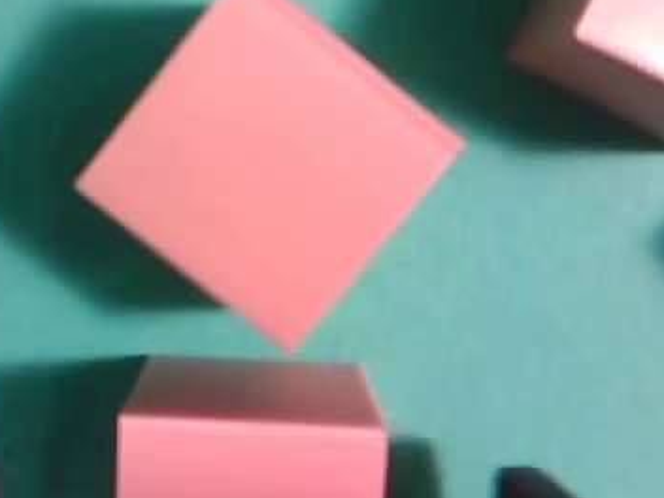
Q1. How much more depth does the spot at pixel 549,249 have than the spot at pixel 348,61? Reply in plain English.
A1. That's about 3.6 cm.

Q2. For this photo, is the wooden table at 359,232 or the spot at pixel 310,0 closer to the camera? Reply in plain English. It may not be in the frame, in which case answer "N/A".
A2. N/A

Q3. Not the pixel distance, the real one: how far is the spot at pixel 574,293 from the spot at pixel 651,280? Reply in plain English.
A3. I'd say 1.1 cm.

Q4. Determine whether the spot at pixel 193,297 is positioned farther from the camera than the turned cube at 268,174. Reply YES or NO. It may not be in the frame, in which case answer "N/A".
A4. YES

